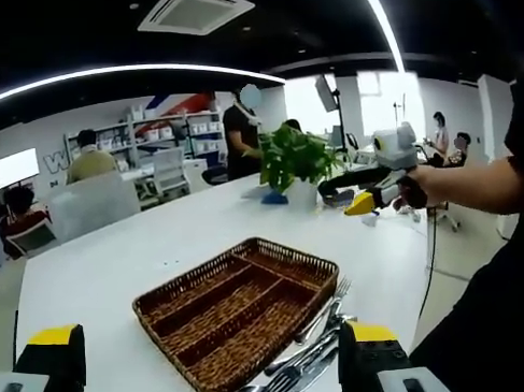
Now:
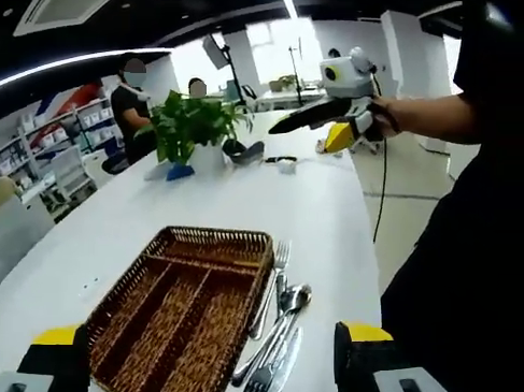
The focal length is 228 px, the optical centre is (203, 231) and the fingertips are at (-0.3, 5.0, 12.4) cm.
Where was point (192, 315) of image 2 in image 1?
[254, 308]
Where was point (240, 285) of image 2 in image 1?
[301, 300]
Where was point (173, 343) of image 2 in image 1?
[229, 325]
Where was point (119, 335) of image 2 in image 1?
[184, 306]
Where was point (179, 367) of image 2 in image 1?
[226, 346]
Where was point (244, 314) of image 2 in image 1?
[296, 320]
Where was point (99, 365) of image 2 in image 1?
[155, 322]
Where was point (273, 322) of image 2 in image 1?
[318, 335]
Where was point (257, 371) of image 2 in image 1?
[290, 368]
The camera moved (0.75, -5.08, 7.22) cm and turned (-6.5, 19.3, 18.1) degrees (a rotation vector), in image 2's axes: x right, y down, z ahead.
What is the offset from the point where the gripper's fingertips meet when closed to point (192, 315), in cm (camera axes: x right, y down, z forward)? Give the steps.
Same point in image 1: (254, 308)
Lens distortion: small
Corrected for the turn = (254, 308) rotated by (6.5, -19.3, -18.1) degrees = (193, 272)
Parallax in y = 272 - 315 = -43 px
Pixels from centre = 272 - 231 = 41 px
Depth = (focal length × move down - pixels from centre × move ahead) / parallax = (228 × (-5.08) - 41 × 7.22) / (-43) = (-1158.24 - 296.02) / (-43) = -1454.26 / (-43) = 33.8 cm
Right of the camera ≈ -1.8 cm
Down from the camera ≈ 13.0 cm
From the fingertips = (right, down, depth) - fingertips = (-1.8, 13.0, 33.8) - (-0.3, 5.0, 12.4) = (-1.5, 8.0, 21.4) cm
Would the fingertips close on that exact spot? no
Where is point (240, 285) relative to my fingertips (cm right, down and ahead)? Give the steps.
Same point in image 1: (301, 300)
Lens distortion: large, but it has little effect on this depth
Corrected for the turn = (301, 300) rotated by (6.5, -19.3, -18.1) degrees = (229, 249)
Parallax in y = 249 - 285 = -36 px
Pixels from centre = 249 - 231 = 18 px
Depth = (focal length × move down - pixels from centre × move ahead) / parallax = (228 × (-5.08) - 18 × 7.22) / (-36) = (-1158.24 - 129.96) / (-36) = -1288.2 / (-36) = 35.8 cm
Right of the camera ≈ 6.0 cm
Down from the camera ≈ 8.7 cm
From the fingertips = (right, down, depth) - fingertips = (6.0, 8.7, 35.8) - (-0.3, 5.0, 12.4) = (6.3, 3.7, 23.4) cm
Would the fingertips close on that exact spot? no
